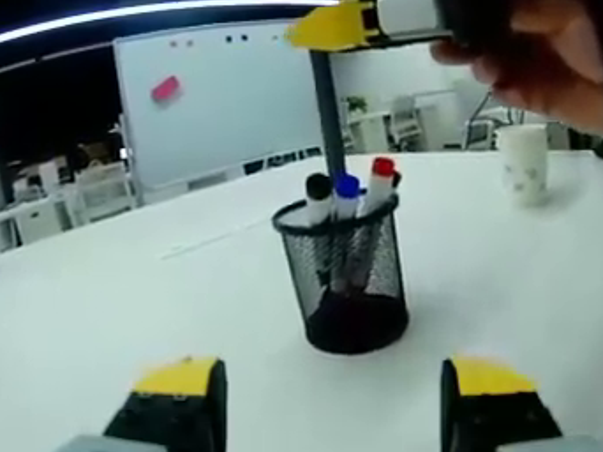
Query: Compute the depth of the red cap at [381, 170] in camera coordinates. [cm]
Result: approximately 21.6 centimeters
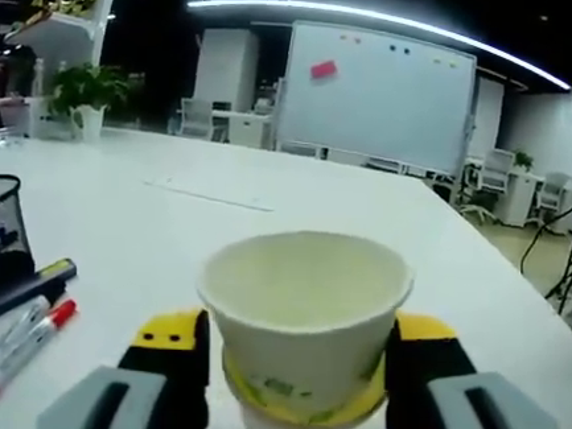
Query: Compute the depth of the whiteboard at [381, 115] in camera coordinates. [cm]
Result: approximately 113.1 centimeters
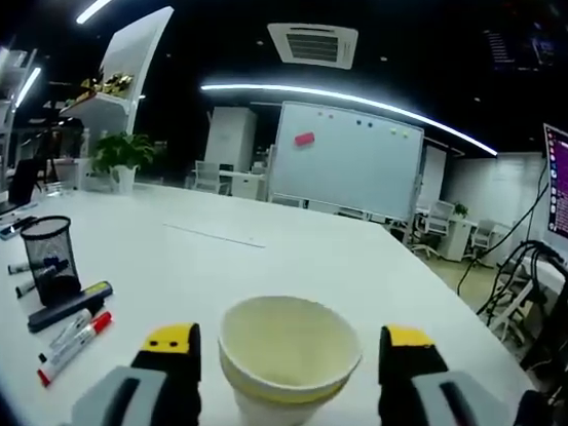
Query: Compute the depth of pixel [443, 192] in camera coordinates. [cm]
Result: approximately 512.9 centimeters
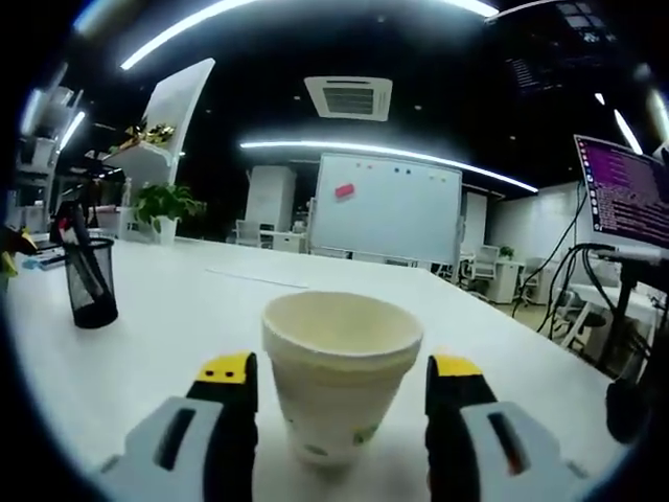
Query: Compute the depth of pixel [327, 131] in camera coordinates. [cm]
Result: approximately 344.4 centimeters
